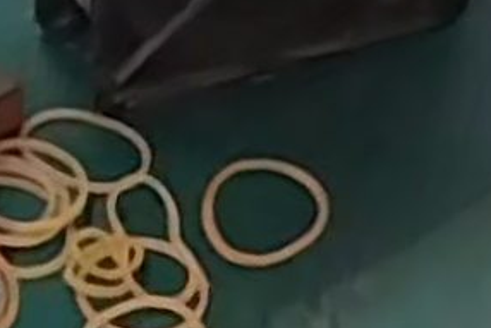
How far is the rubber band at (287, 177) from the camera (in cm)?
32.7
